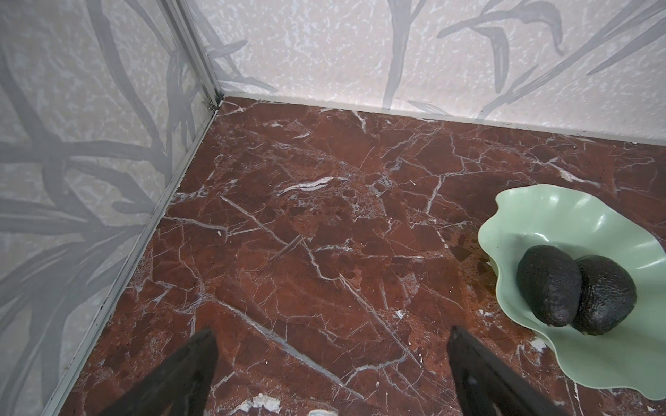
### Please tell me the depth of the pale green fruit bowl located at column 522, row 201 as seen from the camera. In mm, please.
approximately 330 mm

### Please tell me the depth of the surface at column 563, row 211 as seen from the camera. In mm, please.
approximately 329 mm

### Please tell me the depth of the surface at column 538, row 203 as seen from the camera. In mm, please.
approximately 331 mm

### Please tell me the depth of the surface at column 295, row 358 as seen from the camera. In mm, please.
approximately 283 mm

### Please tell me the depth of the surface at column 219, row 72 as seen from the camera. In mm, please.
approximately 503 mm

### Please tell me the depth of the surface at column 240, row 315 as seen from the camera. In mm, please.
approximately 304 mm

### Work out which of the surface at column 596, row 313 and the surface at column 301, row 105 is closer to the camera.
the surface at column 596, row 313

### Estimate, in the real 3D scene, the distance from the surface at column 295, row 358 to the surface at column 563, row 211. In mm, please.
approximately 410 mm

